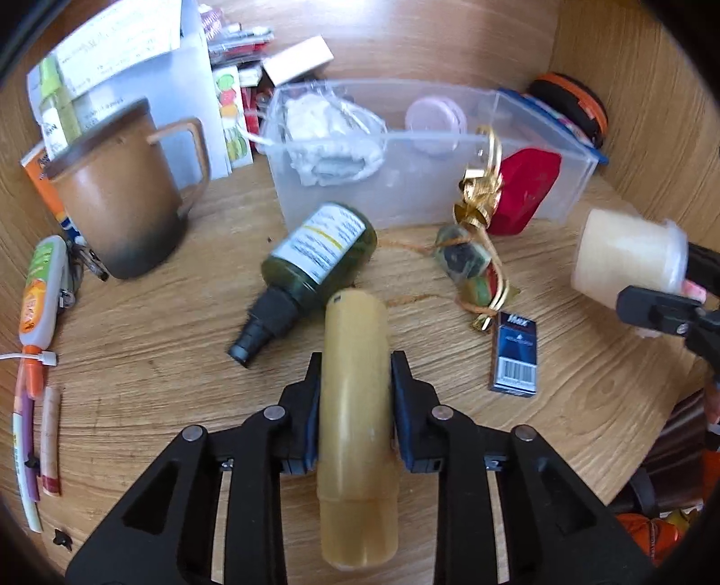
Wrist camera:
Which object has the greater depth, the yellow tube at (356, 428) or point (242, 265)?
Point (242, 265).
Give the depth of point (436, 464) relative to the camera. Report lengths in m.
About 0.064 m.
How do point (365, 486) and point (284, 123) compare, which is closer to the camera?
Point (365, 486).
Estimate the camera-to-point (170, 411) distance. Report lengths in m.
About 0.112 m.
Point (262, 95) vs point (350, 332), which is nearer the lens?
Point (350, 332).
